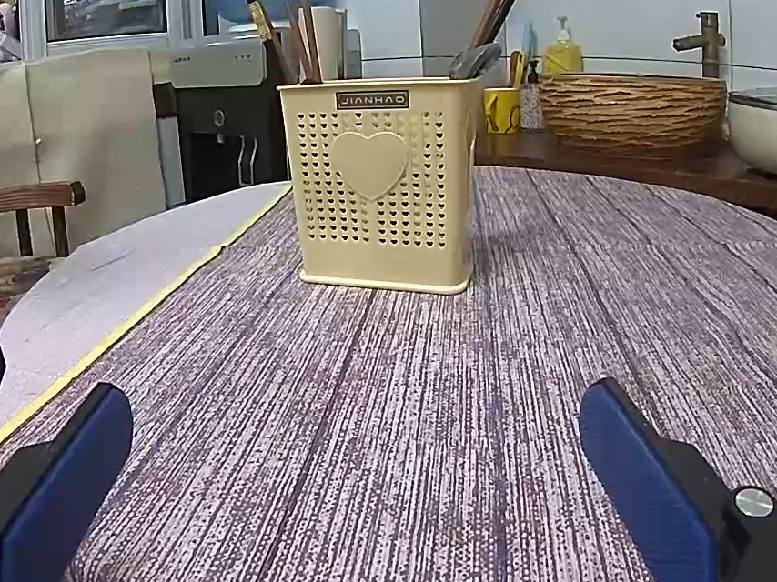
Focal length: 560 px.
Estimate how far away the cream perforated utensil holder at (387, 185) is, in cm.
41.8
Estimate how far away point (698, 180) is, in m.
0.75
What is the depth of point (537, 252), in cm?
47.7
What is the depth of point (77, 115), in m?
1.05
